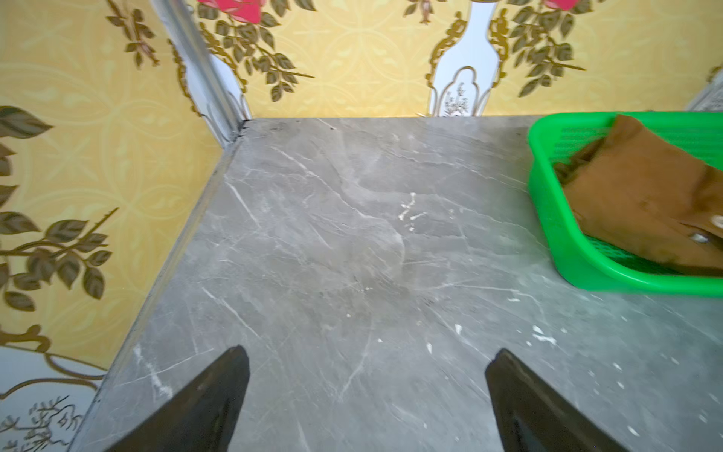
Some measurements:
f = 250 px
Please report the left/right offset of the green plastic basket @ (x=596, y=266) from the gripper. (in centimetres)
Right 24.7 cm
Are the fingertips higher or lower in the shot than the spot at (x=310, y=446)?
Higher
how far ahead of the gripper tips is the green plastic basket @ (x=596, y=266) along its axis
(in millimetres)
155 mm
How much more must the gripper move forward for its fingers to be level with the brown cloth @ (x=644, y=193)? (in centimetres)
24.0 cm
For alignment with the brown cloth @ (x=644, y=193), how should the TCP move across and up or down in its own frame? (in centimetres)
Right 36.1 cm; down 3.0 cm
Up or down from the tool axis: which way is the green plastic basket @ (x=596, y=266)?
Down
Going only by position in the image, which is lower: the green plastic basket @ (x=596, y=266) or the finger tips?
The finger tips
